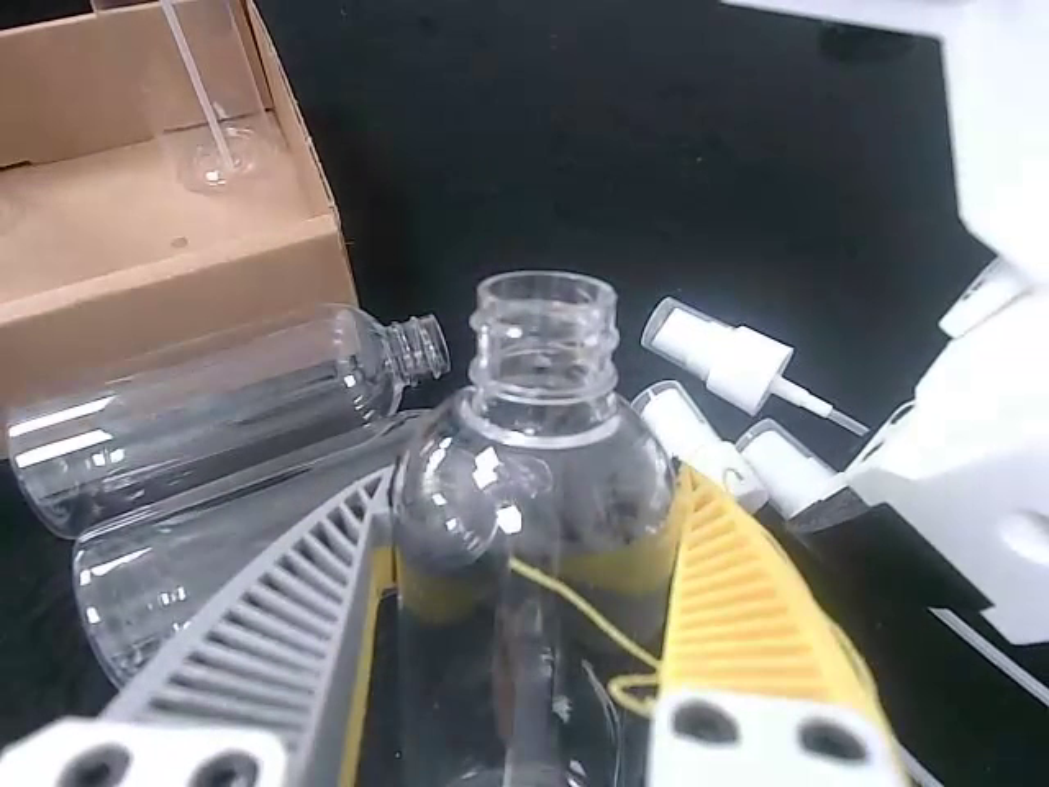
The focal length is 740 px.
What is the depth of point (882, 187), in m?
0.296
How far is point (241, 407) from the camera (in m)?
0.196
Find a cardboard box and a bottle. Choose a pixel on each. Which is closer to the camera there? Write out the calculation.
Cardboard box: pixel (82, 195), depth ~ 29.3 cm
Bottle: pixel (536, 471), depth ~ 10.5 cm
Compare the depths: 10.5 < 29.3
Closer: bottle
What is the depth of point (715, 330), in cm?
23.6
